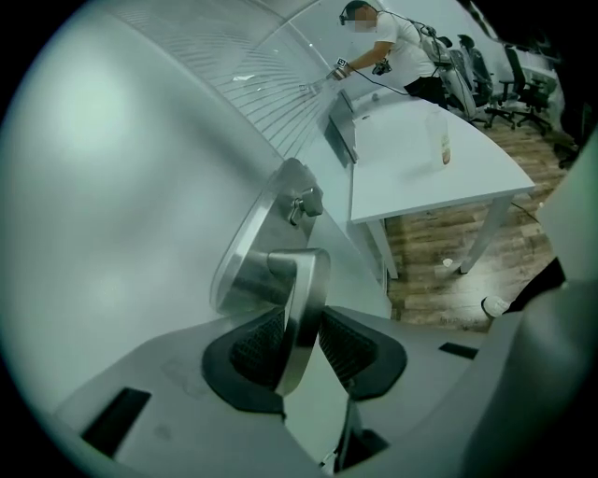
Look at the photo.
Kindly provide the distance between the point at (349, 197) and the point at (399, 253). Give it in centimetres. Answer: 77.5 centimetres
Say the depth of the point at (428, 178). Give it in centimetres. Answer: 34.2 centimetres
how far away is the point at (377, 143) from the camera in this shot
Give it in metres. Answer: 0.589 metres
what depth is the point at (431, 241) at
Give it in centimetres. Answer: 83.4 centimetres
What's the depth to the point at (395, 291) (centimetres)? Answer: 83.4 centimetres
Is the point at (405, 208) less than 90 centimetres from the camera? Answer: yes
